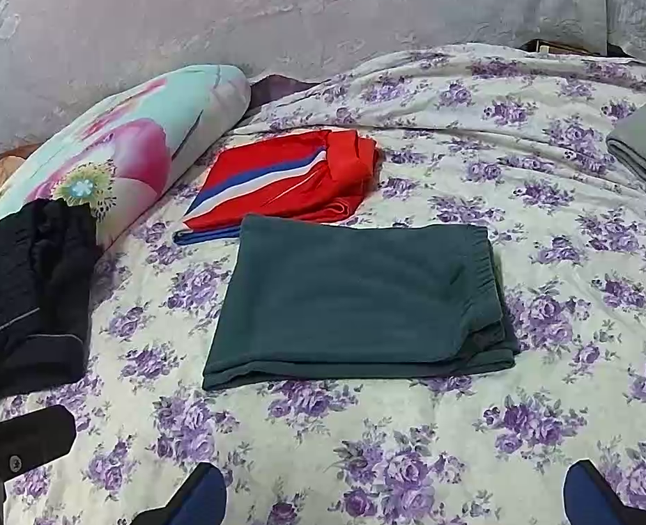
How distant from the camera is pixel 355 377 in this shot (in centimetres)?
29.1

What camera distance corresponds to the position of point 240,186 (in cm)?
54.1

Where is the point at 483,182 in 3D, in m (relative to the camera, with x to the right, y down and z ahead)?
(0.178, -0.097, 0.461)

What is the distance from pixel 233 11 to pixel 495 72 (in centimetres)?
45.2

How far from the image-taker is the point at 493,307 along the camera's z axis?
27.8 cm

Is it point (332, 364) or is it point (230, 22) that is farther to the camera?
point (230, 22)

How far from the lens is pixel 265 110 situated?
75.7 centimetres

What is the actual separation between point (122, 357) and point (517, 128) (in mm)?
512

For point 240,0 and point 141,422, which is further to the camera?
point 240,0

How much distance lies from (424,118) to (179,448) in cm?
48.3

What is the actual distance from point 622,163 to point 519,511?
17.68 inches

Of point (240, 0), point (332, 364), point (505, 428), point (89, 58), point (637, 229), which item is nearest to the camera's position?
point (505, 428)

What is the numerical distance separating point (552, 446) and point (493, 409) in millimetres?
48

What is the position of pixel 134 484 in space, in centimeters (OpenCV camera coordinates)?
(-14.8, 15.4, 26.7)

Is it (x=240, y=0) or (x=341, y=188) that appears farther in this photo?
(x=240, y=0)

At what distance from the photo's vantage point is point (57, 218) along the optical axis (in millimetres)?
418

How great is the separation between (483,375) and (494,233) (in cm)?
17.0

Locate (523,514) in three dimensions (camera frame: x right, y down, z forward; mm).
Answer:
(112, 142, 195)

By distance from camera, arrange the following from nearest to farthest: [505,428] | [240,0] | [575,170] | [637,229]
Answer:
[505,428] → [637,229] → [575,170] → [240,0]

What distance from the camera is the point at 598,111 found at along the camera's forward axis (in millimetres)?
459

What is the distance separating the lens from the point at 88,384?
0.36 metres

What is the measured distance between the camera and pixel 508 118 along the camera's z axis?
496 millimetres

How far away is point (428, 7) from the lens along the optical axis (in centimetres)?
54.2
